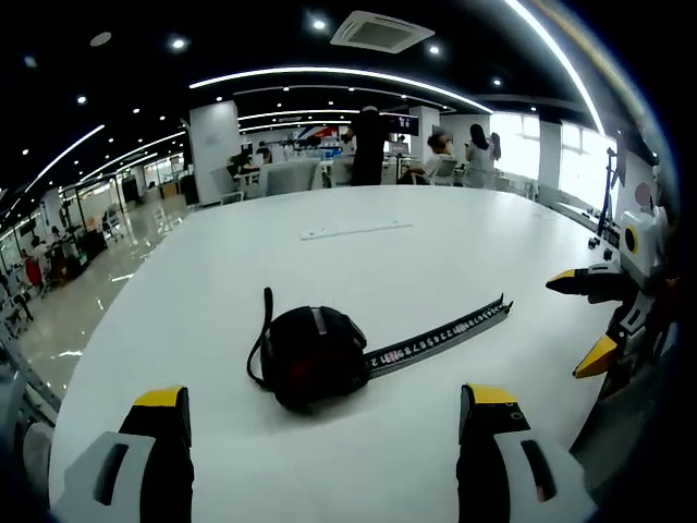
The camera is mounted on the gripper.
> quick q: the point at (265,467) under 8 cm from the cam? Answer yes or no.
no
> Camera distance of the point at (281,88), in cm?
about 424.6 cm
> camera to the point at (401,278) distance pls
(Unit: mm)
about 362 mm
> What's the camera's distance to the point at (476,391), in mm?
about 84 mm
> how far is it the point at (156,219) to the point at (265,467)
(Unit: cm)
about 555.0 cm
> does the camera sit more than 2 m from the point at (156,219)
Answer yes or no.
yes
